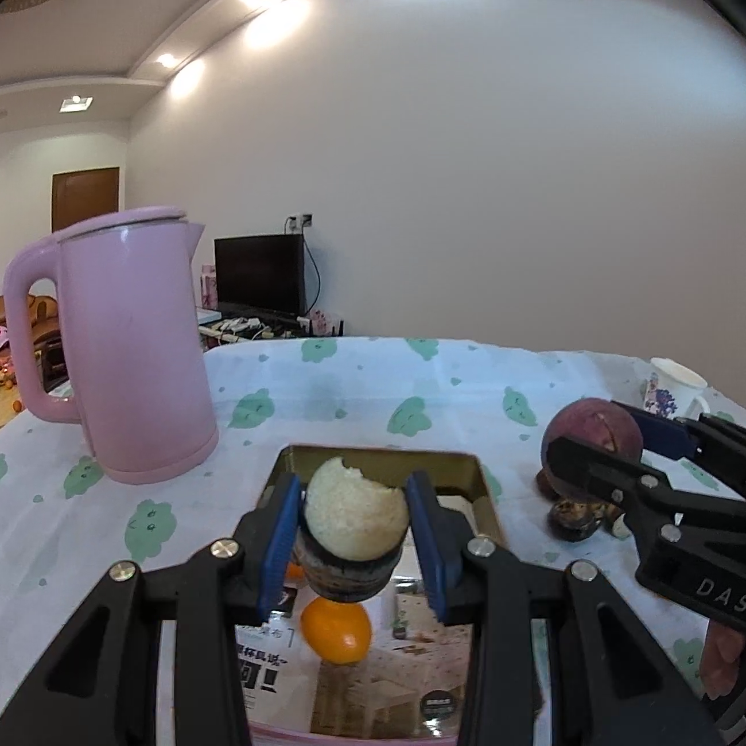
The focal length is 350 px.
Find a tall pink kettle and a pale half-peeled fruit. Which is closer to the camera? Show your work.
Tall pink kettle: at (119, 270), depth ≈ 20.7 cm
Pale half-peeled fruit: at (358, 519), depth ≈ 10.3 cm
Compare the depths: 10.3 < 20.7
Closer to the camera: pale half-peeled fruit
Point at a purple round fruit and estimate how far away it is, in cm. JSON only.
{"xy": [600, 423], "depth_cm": 11.9}
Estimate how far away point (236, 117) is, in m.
1.717
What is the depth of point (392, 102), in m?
1.205
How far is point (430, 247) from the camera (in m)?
1.394
